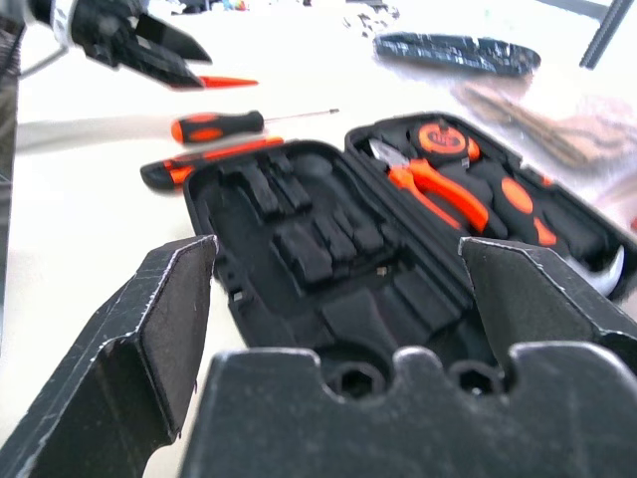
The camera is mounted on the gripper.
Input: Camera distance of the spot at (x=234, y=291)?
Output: The depth is 24.0 centimeters.
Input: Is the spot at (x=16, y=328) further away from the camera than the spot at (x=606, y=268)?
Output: no
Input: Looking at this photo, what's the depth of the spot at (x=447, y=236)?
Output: I'd estimate 28.1 centimeters.
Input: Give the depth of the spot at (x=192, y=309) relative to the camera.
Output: It's roughly 7.9 centimeters from the lens.
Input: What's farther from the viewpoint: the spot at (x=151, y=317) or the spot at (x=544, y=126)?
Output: It's the spot at (x=544, y=126).
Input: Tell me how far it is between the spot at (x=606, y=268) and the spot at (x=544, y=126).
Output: Somewhere around 20.5 centimeters.
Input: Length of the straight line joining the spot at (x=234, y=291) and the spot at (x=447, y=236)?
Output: Straight line: 15.3 centimeters.
